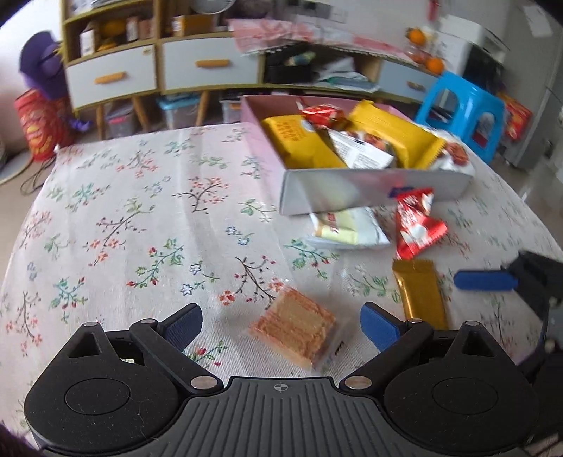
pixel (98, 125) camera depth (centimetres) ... 82.1
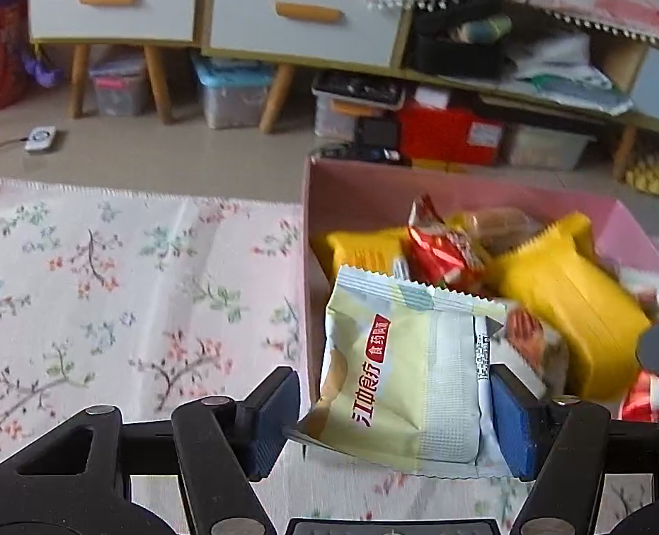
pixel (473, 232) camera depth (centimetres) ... 33.3
